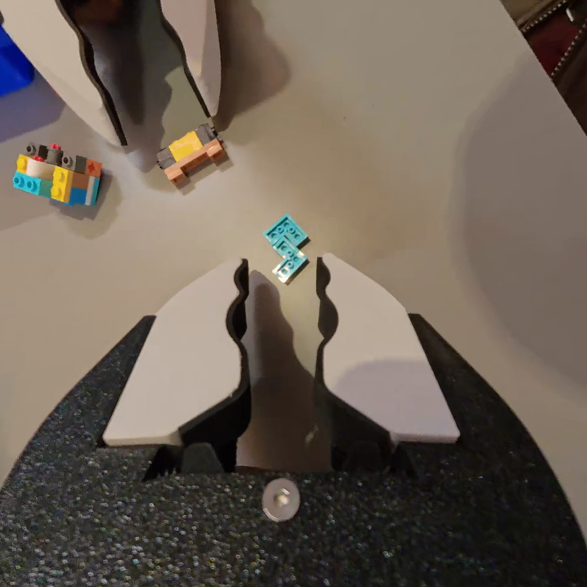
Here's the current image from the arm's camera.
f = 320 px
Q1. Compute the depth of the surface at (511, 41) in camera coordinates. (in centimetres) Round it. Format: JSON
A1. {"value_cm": 15}

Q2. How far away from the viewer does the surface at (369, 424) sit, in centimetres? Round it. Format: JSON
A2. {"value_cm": 7}

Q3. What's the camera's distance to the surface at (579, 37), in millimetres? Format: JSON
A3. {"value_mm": 159}

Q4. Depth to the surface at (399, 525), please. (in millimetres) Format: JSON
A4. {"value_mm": 49}

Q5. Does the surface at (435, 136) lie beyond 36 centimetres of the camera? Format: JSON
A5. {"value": false}

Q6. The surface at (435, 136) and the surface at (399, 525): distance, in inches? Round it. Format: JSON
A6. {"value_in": 6}

